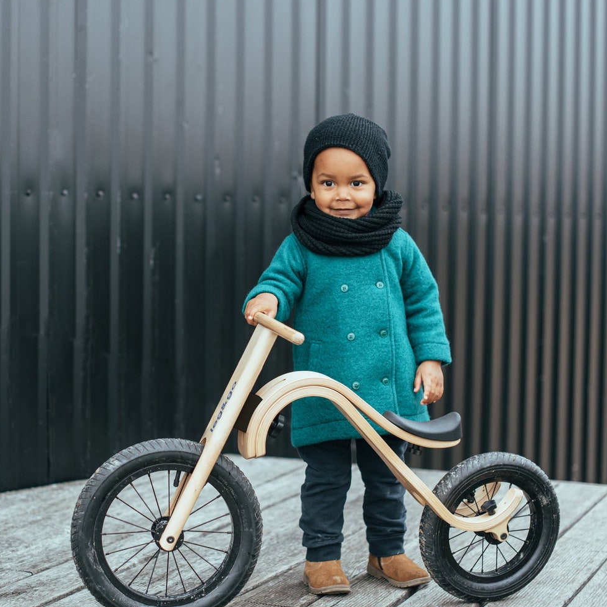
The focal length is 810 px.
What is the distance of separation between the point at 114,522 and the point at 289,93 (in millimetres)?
2108

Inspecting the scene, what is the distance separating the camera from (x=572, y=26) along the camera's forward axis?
12.8 ft

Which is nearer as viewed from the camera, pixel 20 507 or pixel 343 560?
pixel 343 560

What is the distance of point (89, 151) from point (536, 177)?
6.99ft

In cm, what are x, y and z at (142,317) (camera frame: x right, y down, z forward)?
(-75, 6, 378)

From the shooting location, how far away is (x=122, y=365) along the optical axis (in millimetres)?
3750

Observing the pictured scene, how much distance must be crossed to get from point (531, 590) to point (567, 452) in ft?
5.29

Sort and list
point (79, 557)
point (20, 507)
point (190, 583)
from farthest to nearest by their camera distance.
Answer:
1. point (20, 507)
2. point (190, 583)
3. point (79, 557)

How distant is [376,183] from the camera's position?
2495 millimetres

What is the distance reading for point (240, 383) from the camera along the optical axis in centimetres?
224

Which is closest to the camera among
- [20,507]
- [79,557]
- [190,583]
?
[79,557]

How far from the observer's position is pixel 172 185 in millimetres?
3786

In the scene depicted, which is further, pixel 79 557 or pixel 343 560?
pixel 343 560

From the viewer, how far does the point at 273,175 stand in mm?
3897

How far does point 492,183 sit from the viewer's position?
3.92 m

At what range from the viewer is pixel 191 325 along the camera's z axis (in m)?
3.86

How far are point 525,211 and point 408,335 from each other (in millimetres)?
1627

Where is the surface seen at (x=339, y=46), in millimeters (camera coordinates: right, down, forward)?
(174, -1235, 3865)

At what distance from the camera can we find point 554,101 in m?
3.92

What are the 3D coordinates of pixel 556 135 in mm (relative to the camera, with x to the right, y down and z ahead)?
(1236, -821, 3928)

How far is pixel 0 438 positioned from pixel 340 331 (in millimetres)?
1884

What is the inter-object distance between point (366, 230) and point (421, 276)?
27cm

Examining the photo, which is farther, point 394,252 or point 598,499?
point 598,499
